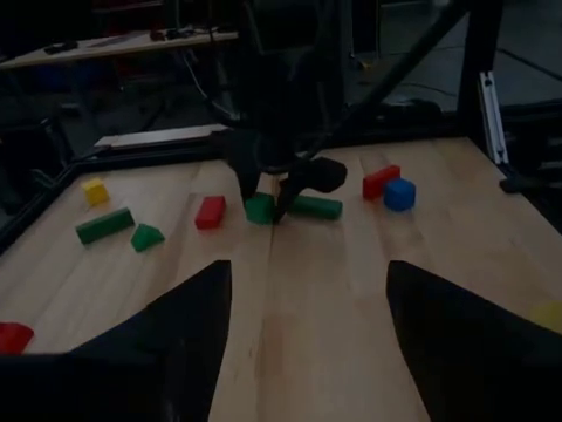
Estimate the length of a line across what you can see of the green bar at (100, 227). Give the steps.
True span ≈ 7.3 cm
Edges: (80, 236), (130, 215)
Apparent span = √((130 - 80)² + (236 - 215)²) = 54 px
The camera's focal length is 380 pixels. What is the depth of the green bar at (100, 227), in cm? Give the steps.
Depth = focal length · true span / apparent span = 380 · 7.3 / 54 = 51.4 cm
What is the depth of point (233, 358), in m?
0.349
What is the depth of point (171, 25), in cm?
309.9
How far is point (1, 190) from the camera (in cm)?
237.5
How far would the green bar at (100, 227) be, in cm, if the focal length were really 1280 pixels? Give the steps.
Depth = focal length · true span / apparent span = 1280 · 7.3 / 54 = 173.0 cm
